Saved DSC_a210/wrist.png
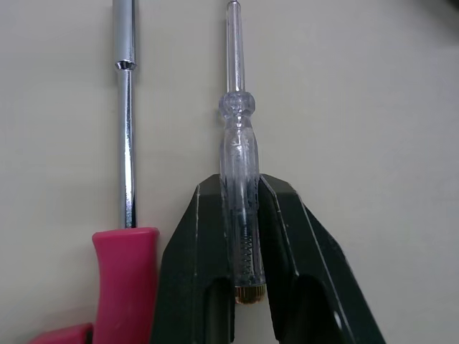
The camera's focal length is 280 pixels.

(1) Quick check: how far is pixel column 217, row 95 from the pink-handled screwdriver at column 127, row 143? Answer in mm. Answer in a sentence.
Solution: Going straight from pixel column 217, row 95 to the pink-handled screwdriver at column 127, row 143 covers 39 mm.
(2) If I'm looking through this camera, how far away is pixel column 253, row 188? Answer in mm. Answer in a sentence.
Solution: The z-distance from the camera to pixel column 253, row 188 is 95 mm.
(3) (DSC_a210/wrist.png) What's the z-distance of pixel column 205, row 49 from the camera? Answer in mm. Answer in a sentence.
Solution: From the lens, pixel column 205, row 49 is about 114 mm away.
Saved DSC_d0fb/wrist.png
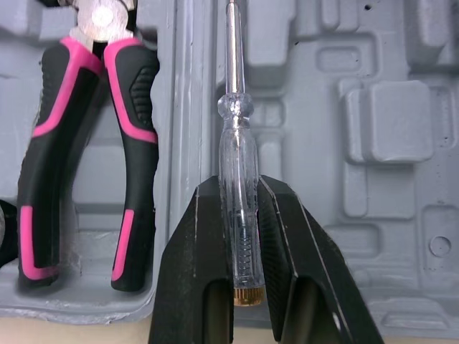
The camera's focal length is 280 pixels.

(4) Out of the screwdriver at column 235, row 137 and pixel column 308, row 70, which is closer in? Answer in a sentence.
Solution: Looking at the screwdriver at column 235, row 137 and pixel column 308, row 70, what sits nearer the lens is the screwdriver at column 235, row 137.
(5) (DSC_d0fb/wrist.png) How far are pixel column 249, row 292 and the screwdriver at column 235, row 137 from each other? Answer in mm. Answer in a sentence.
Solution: The distance from pixel column 249, row 292 to the screwdriver at column 235, row 137 is 51 mm.
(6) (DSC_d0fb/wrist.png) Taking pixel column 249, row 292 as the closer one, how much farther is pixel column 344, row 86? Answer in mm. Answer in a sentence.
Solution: Relative to the camera, pixel column 344, row 86 is deeper than pixel column 249, row 292 by 32 mm.
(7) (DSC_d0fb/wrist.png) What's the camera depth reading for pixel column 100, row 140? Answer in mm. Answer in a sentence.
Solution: The camera sees pixel column 100, row 140 at a depth of 124 mm.
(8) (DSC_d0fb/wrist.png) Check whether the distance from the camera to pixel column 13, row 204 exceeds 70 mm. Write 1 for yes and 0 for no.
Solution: 1
